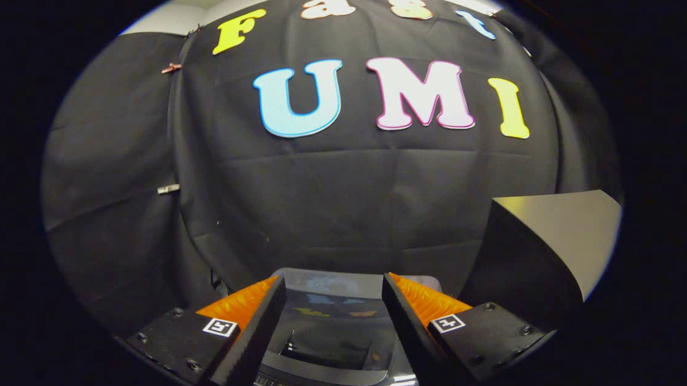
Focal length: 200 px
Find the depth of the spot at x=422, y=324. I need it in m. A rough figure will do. 0.07 meters
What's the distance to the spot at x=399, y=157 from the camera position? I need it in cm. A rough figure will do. 61 centimeters
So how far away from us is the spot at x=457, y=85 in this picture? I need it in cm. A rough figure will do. 53 centimeters
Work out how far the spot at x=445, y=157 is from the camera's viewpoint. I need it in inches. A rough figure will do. 23 inches
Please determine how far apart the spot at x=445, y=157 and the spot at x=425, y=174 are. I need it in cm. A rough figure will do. 10 centimeters
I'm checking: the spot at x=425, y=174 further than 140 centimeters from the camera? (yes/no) no
